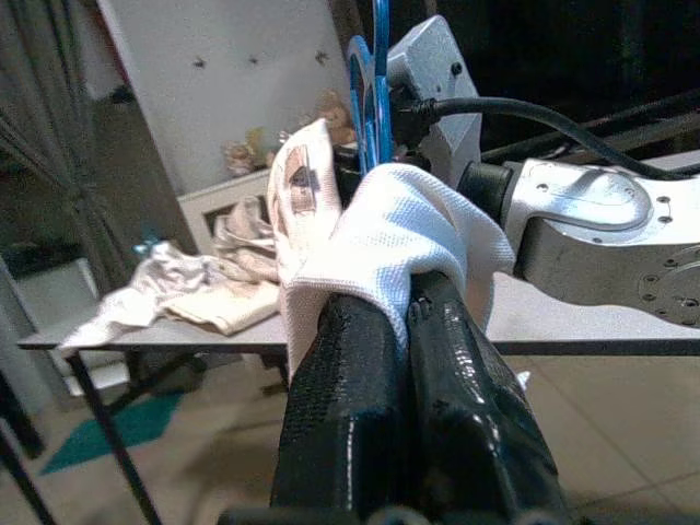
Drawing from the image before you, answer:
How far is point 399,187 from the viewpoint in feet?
0.298

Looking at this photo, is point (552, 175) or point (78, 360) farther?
point (78, 360)

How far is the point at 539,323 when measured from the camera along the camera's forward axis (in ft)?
1.384

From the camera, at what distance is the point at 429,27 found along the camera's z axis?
213 mm

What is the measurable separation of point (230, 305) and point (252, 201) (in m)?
0.244

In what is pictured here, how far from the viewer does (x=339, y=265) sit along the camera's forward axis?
7.7 cm

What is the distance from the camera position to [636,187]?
0.678ft

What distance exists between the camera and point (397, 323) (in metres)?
0.071

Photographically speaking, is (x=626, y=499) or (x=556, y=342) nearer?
(x=556, y=342)

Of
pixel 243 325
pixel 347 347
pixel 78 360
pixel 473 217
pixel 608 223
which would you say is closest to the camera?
pixel 347 347

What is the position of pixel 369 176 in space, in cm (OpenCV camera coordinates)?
(0.3, -2.0, 10.1)

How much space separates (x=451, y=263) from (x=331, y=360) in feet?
0.126

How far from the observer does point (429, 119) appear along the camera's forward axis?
0.199 m

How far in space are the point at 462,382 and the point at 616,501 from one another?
1.137 metres

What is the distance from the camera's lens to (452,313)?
2.80 inches

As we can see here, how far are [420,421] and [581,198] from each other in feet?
0.614

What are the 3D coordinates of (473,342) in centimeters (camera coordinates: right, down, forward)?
(1.8, 1.1, 6.5)

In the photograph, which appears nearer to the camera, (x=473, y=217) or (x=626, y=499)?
(x=473, y=217)

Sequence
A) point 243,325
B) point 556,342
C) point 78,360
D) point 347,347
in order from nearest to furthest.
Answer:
point 347,347 < point 556,342 < point 243,325 < point 78,360

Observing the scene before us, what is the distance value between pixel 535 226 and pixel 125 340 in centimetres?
71.4

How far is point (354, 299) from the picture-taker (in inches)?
2.89

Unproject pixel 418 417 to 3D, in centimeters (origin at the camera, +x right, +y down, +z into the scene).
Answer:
(0.9, 2.1, 6.1)

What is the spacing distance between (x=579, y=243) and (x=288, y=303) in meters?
0.166
